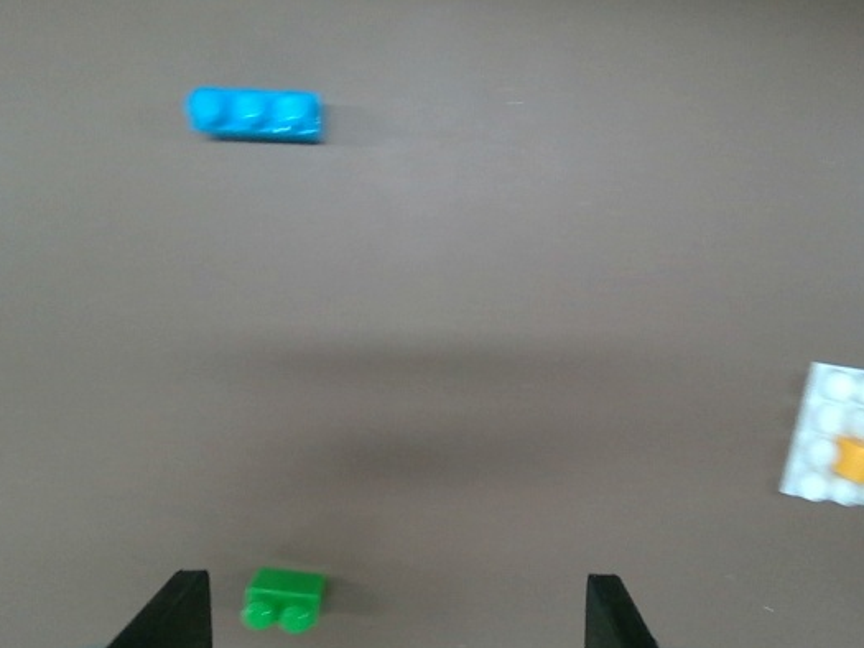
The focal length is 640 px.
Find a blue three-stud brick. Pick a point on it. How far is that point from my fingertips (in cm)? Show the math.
Where the fingertips would meet: at (401, 588), depth ≈ 16.4 cm
Blue three-stud brick: at (232, 114), depth ≈ 49.1 cm
Ahead = object depth - fingertip depth = 49.1 - 16.4 = 32.7 cm
Right of the fingertips ≈ -15.1 cm
Down from the fingertips ≈ -24.3 cm
Total distance = √(ahead² + right² + down²) = √(32.7² + (-15.1)² + (-24.3)²) = 43.4 cm
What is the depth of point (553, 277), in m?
0.555
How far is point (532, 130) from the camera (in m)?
0.533
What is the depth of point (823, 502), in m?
0.596
